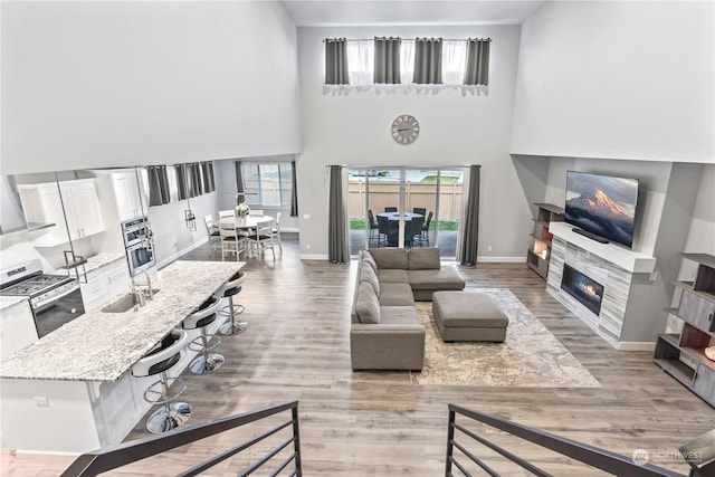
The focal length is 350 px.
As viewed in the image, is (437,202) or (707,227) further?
(437,202)

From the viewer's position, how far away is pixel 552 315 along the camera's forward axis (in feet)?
19.7

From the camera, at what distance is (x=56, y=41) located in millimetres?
2303

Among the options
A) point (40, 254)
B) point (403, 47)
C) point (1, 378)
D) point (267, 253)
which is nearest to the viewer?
point (1, 378)

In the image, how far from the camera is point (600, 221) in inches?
215

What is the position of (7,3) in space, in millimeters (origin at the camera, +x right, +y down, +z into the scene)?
(-2027, -1358, 2000)

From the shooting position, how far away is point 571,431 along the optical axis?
354cm

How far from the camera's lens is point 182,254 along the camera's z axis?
9.23 m

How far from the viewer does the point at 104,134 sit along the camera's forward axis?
2.75 meters

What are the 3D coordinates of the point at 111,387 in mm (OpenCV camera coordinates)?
(-2363, 1425, 3314)

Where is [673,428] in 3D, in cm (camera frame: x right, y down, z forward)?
(326, 196, 357)

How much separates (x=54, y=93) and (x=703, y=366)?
22.0ft

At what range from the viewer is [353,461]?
10.6 feet

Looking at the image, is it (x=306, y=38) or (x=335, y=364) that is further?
(x=306, y=38)

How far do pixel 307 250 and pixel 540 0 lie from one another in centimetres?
703

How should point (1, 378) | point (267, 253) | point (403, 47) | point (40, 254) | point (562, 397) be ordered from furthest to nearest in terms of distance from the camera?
point (267, 253) → point (403, 47) → point (40, 254) → point (562, 397) → point (1, 378)

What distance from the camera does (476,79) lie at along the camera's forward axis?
7.65 metres

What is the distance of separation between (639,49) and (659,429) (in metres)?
4.23

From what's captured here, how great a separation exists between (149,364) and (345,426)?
2007mm

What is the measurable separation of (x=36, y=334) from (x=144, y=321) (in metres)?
1.90

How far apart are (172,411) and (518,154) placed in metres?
8.00

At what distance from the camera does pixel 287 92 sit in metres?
6.98

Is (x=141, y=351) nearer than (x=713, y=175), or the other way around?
(x=141, y=351)
